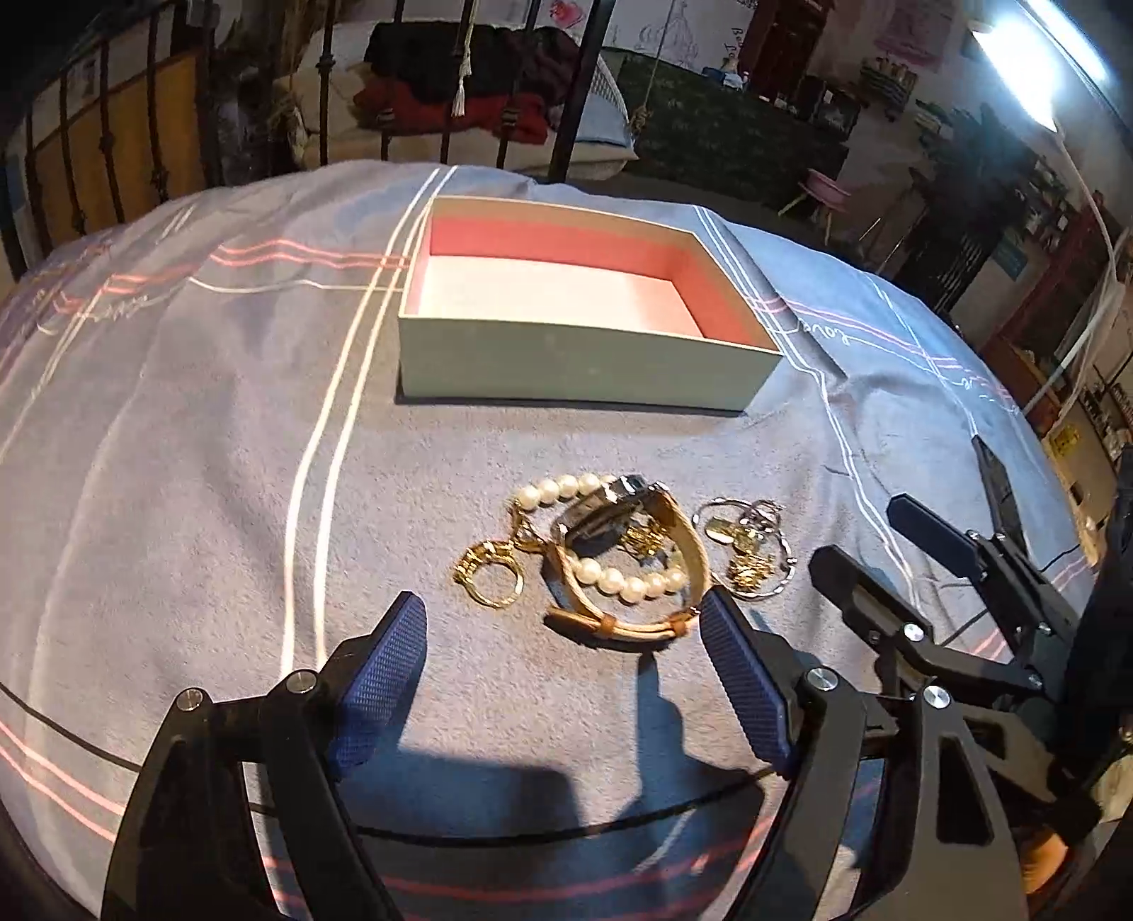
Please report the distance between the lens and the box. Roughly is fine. By my estimate, the box is 26cm from the camera.
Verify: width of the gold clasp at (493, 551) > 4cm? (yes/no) No.
